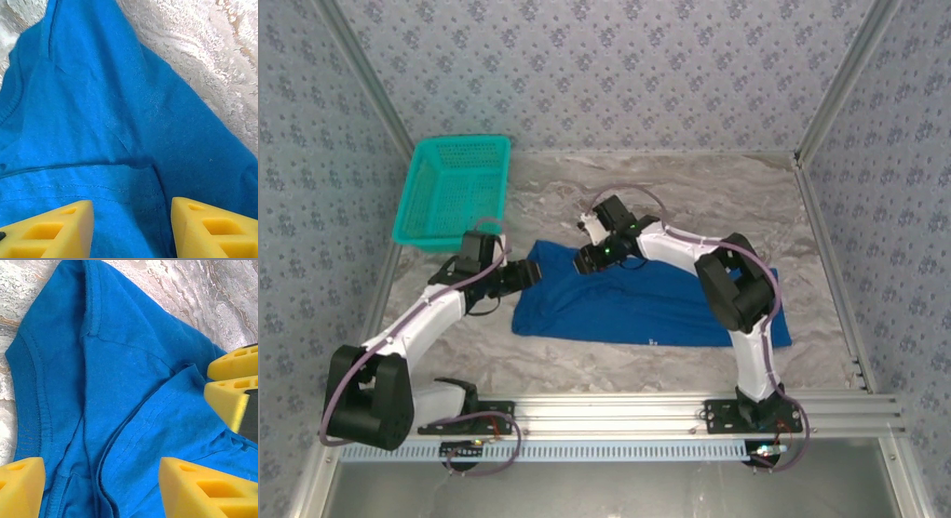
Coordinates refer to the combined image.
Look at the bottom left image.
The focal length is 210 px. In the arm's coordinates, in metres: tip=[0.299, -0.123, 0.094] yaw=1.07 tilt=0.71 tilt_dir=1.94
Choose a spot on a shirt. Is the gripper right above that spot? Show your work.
Shirt: pixel (112, 367)
Where the gripper would land: (54, 443)
Offset right in the image ≈ 0.045 m
Offset up in the image ≈ 0.058 m
Image right, in the arm's axes = (cos(yaw), sin(yaw)) = (cos(1.07), sin(1.07)) = (0.480, 0.877)
Image up, in the arm's axes = (-sin(yaw), cos(yaw)) = (-0.877, 0.480)
Move = offset right · image right + offset up · image up = 0.045 · (0.480, 0.877) + 0.058 · (-0.877, 0.480) = (-0.029, 0.067) m
Target = tip + move = (0.299, -0.123) + (-0.029, 0.067) = (0.270, -0.056) m
Distance to move = √((-0.029)² + 0.067²) = 0.073 m
Lined up (within 0.02 m)? 0.073 ≥ 0.02, so no
